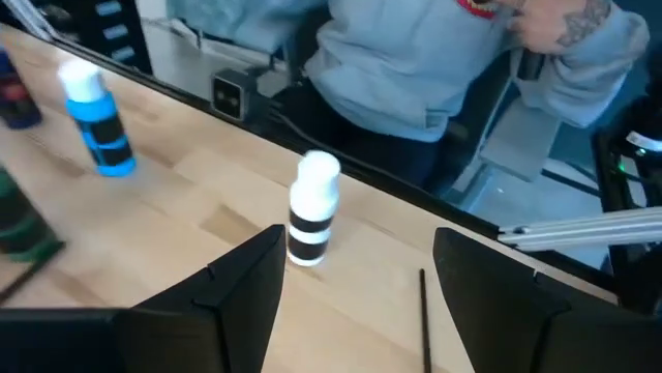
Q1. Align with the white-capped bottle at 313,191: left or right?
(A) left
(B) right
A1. (A)

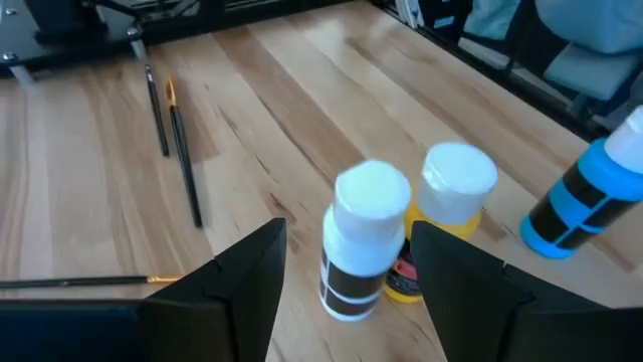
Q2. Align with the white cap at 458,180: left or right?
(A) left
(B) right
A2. (B)

